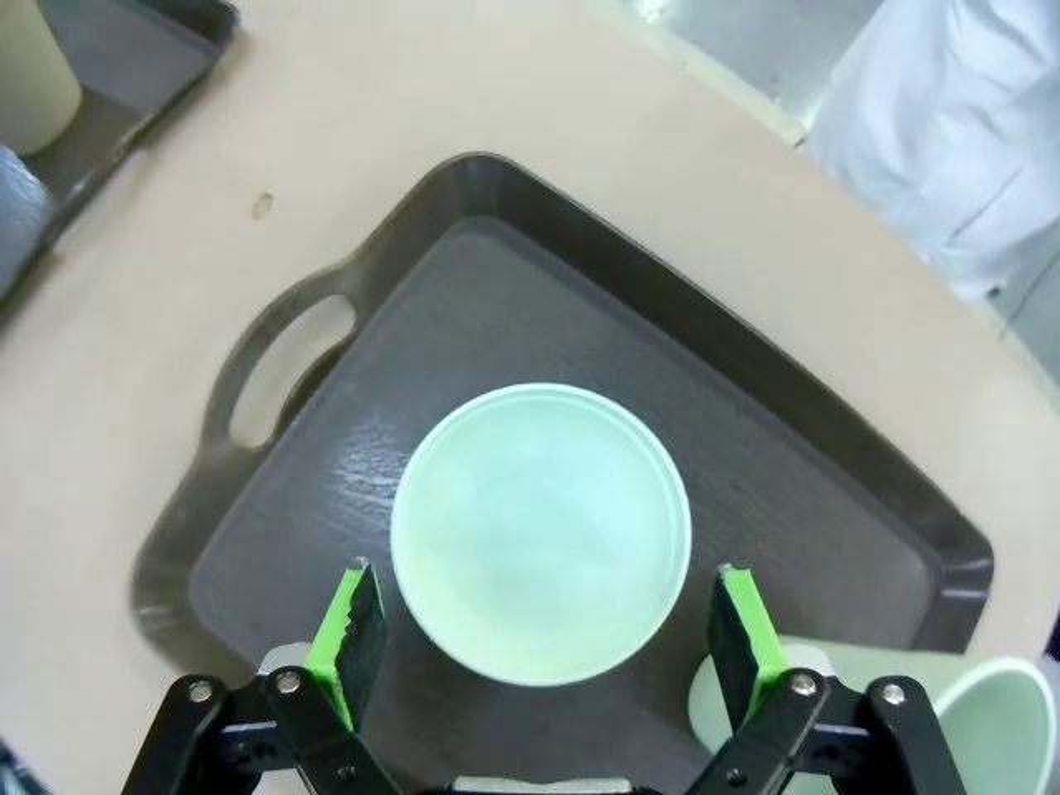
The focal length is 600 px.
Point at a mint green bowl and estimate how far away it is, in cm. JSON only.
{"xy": [542, 530], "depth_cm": 23.2}
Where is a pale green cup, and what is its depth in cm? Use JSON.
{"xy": [978, 729], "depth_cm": 15.3}
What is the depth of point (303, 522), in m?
0.25
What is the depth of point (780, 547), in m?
0.28
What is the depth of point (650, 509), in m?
0.23
